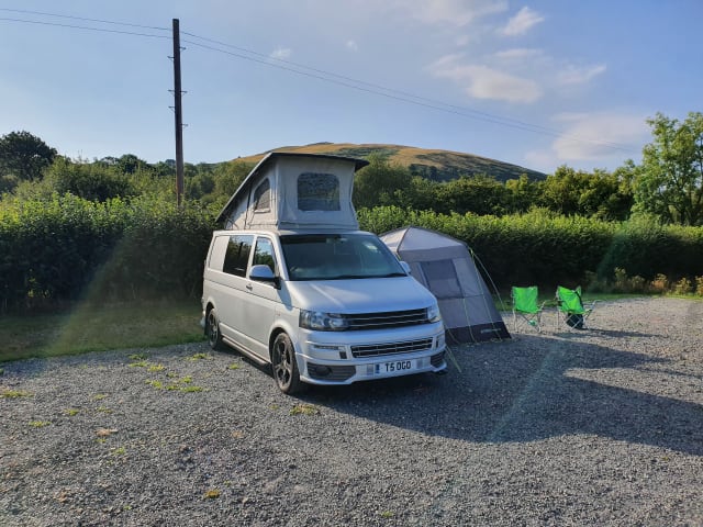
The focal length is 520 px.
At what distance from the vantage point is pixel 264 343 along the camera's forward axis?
261 inches

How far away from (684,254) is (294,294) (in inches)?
867

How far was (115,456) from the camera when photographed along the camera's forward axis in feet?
14.6

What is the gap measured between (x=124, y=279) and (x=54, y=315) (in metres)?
1.77

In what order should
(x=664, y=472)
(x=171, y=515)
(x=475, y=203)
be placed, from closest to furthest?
(x=171, y=515), (x=664, y=472), (x=475, y=203)

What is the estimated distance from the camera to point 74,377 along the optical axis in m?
7.07

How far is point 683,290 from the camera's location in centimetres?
1892

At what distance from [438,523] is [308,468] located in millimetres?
1242

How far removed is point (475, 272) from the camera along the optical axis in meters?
9.23

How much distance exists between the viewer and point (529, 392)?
627cm

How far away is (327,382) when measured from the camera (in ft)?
18.4

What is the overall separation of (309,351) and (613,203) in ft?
202

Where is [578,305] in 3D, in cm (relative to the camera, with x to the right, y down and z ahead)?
(455, 85, 1041)

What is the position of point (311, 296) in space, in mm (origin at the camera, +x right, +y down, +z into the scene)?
(-454, 380, 5887)

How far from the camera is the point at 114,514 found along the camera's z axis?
3.50 meters

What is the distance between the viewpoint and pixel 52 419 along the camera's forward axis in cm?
536

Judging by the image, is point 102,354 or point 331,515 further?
point 102,354

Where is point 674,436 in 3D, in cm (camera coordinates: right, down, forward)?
(307, 164, 493)

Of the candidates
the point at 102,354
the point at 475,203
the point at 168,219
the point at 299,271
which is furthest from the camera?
the point at 475,203

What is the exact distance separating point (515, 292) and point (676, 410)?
4769 millimetres

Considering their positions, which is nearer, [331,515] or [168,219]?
[331,515]

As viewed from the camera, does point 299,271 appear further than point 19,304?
No

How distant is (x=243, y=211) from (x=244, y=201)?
18 centimetres
